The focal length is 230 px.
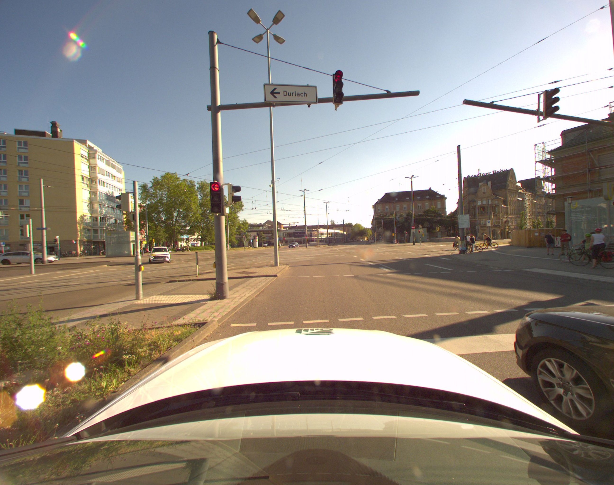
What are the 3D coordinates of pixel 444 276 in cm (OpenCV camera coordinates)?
(565, 148, 978)

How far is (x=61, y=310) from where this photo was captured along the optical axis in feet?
20.0

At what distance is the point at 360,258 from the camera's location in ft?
65.3

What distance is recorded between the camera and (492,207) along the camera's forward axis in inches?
3098

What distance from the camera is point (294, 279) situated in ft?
31.4

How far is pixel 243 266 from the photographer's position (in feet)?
51.2

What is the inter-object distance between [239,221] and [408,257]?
63.9 meters

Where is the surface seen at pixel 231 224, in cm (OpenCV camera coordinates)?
(-2637, -536, 7626)

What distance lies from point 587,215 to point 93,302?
31814mm

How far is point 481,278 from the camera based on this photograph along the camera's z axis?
9.24 meters

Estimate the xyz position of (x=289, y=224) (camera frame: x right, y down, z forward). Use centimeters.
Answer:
(-544, -408, 5649)

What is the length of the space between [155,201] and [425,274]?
213ft

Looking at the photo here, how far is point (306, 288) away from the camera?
774cm

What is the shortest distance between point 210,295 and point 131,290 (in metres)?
3.86

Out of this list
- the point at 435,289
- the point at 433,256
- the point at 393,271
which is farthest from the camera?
the point at 433,256

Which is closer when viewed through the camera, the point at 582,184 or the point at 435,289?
the point at 435,289

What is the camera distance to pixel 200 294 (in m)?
7.19

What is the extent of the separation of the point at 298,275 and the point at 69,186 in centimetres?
5910

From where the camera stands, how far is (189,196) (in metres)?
56.5

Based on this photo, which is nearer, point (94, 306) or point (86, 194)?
point (94, 306)

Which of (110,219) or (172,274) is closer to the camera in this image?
(172,274)

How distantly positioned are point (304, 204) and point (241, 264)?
40379mm

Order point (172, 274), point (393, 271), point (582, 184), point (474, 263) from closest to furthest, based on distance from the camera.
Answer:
point (393, 271) → point (172, 274) → point (474, 263) → point (582, 184)
